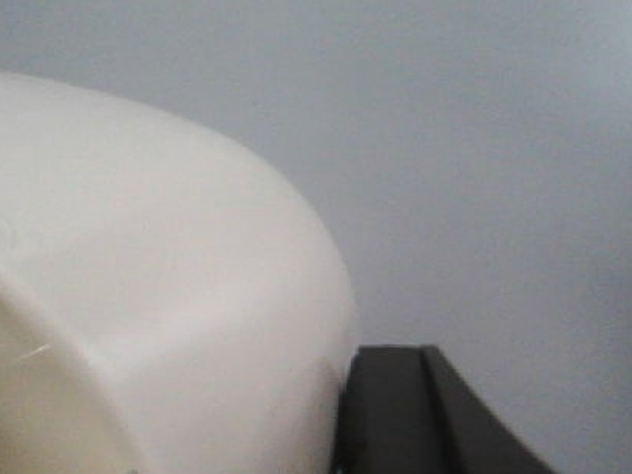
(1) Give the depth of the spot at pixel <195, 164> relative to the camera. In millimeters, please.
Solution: About 153 millimeters.
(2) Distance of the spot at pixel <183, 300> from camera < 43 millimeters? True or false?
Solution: False.
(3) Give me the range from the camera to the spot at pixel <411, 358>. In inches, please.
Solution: Close to 4.6 inches.
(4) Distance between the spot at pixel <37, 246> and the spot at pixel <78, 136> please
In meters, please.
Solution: About 0.037 meters apart.
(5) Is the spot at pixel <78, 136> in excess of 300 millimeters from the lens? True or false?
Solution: False.
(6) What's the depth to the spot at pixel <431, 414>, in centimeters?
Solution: About 10.4 centimeters from the camera.
